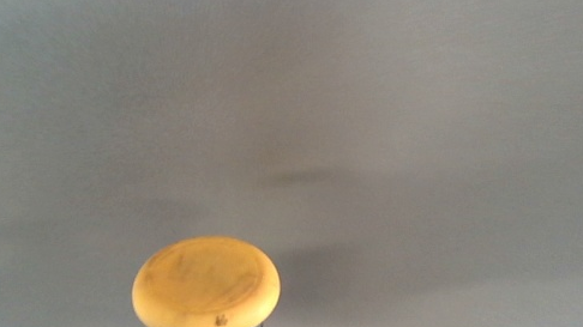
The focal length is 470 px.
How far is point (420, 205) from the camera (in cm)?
17.3
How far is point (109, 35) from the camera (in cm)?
14.8
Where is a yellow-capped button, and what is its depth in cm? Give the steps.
Location: (204, 289)
Edge pixels: (132, 289), (278, 289)
Apparent span = 278 - 132 = 146 px
Actual span ~ 3.9 cm
Distance from the camera = focal length * actual span / apparent span = 470 * 3.9 / 146 = 12.6 cm
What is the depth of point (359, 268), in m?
0.192
